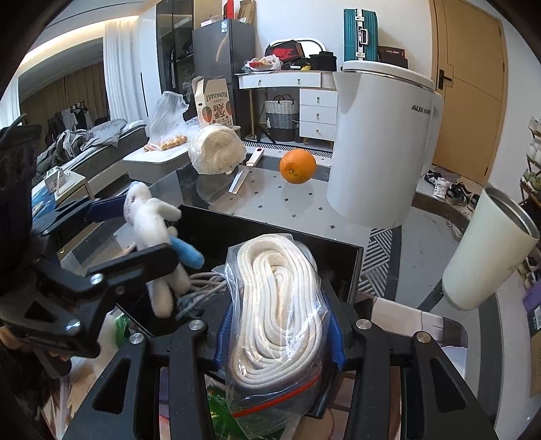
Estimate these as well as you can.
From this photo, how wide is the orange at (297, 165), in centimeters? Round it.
6 centimeters
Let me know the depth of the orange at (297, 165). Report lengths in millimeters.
334 millimeters
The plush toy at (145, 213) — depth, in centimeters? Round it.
11 centimeters
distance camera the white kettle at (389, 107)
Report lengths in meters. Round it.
0.17 meters
